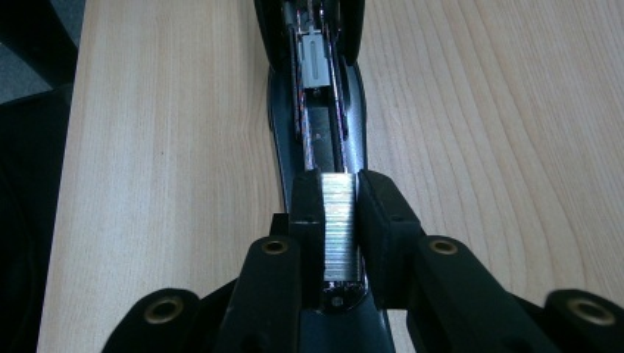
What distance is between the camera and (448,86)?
18.7 cm

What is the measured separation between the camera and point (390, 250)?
2.93 inches

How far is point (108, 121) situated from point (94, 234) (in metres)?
0.067

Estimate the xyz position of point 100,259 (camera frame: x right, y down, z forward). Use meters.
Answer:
(-0.108, 0.043, 0.162)

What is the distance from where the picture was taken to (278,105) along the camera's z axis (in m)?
0.168

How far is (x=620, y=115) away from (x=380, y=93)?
0.430ft

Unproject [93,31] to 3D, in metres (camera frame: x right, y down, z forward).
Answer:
(-0.146, -0.097, 0.212)

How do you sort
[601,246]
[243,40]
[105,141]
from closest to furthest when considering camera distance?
[601,246] → [105,141] → [243,40]

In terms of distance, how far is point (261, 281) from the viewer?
0.060m

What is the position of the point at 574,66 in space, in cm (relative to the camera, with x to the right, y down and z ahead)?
(15.5, -6.4, 18.7)

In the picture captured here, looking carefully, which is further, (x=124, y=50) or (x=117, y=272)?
(x=124, y=50)

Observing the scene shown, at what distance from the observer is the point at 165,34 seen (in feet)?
0.685

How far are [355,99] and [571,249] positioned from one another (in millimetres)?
129

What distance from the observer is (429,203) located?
165 mm

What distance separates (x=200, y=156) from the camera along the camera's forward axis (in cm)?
17.9

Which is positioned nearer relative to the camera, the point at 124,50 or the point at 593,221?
the point at 593,221

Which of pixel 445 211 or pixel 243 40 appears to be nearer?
pixel 445 211

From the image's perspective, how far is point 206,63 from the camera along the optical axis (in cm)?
20.0

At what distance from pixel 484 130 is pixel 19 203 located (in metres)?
0.333

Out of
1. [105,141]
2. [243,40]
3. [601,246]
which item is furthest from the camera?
[243,40]

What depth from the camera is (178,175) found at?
0.577ft

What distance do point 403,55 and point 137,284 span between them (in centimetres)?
19.5

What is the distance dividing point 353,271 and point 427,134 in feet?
0.358
